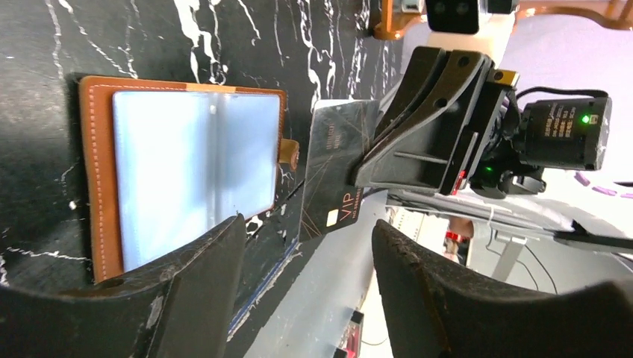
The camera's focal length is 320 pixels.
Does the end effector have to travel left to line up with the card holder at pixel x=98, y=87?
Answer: Yes.
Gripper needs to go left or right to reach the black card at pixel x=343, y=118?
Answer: Right.
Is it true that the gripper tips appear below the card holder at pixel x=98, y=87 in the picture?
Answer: Yes.
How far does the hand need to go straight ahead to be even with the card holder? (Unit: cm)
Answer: 4 cm.
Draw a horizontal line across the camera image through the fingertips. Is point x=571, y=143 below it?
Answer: No.
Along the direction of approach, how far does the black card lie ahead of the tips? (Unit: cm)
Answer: 6 cm.
